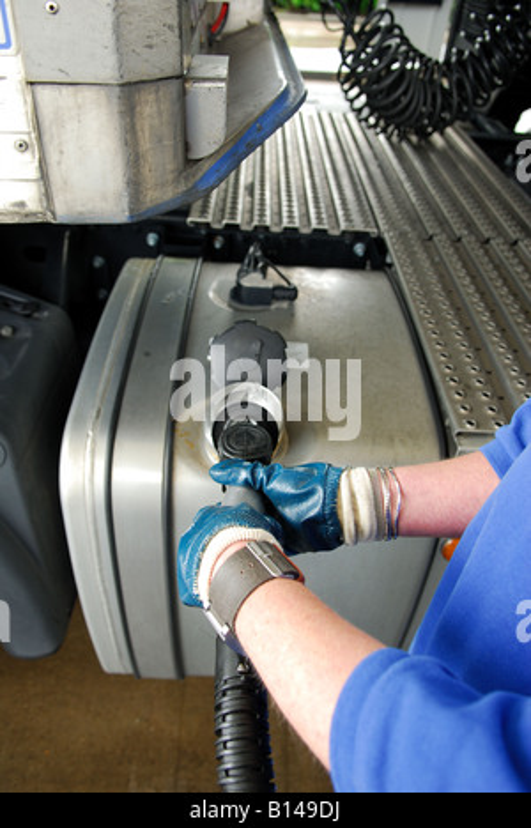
Looking through the camera, the blue nitrile glove near (294, 499) is about 0.68 metres away.
To grasp the black fuel nozzle, the gripper must open about 0.05 metres.
The distance from the camera to the silver fuel tank near (174, 446) comes out to 0.79 metres.
The black fuel nozzle sits 0.72 metres from the camera.
